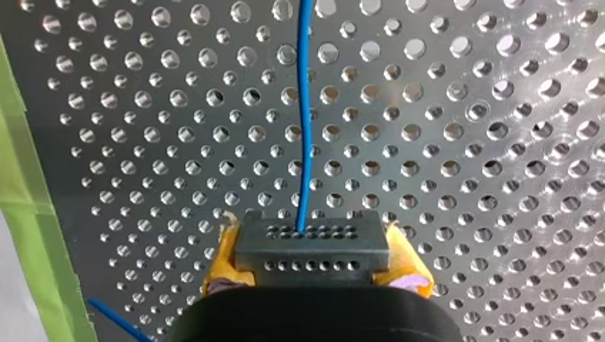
Say which is more distant from the camera: pixel column 487, row 171 or pixel column 191, row 240. Pixel column 191, row 240 lies farther out.
What's the z-distance of pixel column 485, row 137 from the camera, in metres? 0.211 m from the camera.
So how far away from us is pixel column 7, row 173 in this picture, in metres? Close to 0.268 m.
Could you estimate how far pixel column 481, row 109 is from the camera, in metres? 0.206 m, roughly.
What's the distance from my viewpoint to pixel column 66, row 101, in metres? Its depth is about 0.238 m.
Taking depth into account, what's the distance between pixel column 7, row 173 and pixel column 66, row 101, in metres? I'd say 0.072 m.
Pixel column 485, row 137 is how far from pixel column 487, row 171, in metres? I get 0.019 m.
